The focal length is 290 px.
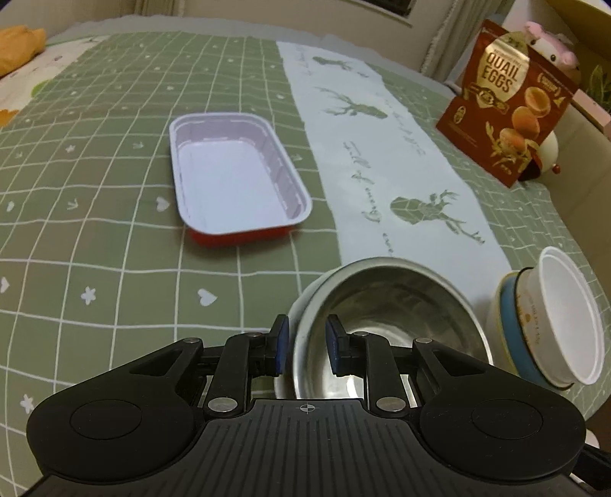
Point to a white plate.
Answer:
[301,306]

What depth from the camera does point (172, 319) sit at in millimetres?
185

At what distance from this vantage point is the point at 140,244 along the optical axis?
210 mm

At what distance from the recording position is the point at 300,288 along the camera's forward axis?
23.5cm

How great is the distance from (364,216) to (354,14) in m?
2.003

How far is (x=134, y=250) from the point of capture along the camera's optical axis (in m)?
0.205

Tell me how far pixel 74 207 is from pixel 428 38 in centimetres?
235.4

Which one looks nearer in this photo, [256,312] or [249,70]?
[256,312]

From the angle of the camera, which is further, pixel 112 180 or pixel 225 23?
pixel 225 23

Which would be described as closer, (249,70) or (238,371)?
(238,371)

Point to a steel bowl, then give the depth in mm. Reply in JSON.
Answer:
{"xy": [390, 325], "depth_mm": 229}

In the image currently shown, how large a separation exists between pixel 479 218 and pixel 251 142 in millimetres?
366

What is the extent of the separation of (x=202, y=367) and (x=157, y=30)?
0.980m

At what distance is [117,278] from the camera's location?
18.7 centimetres

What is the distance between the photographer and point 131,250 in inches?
8.07

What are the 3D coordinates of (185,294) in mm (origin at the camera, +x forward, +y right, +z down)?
(200, -90, 32)

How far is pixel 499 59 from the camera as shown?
434mm

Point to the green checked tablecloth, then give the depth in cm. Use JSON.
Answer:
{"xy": [95, 191], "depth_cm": 22.3}

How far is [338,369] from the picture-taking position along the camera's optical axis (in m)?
0.104

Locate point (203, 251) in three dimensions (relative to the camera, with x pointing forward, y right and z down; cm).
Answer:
(22.7, -8.5, -0.1)
